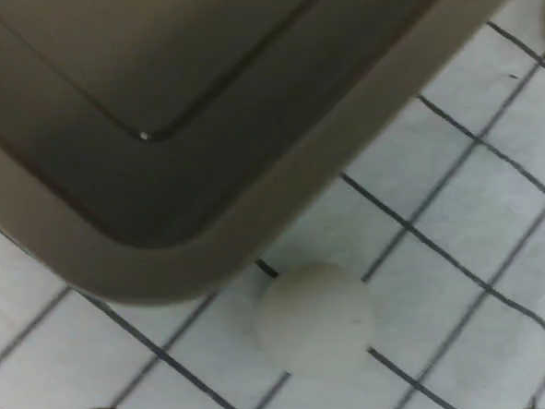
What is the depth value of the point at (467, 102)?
about 338 millimeters
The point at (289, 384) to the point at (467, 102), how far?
about 139 millimeters
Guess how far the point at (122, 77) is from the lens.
about 311 millimeters
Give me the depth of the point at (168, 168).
about 300 millimeters
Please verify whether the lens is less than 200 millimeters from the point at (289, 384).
no
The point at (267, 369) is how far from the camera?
about 283 millimeters
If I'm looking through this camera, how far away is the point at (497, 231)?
about 319 millimeters
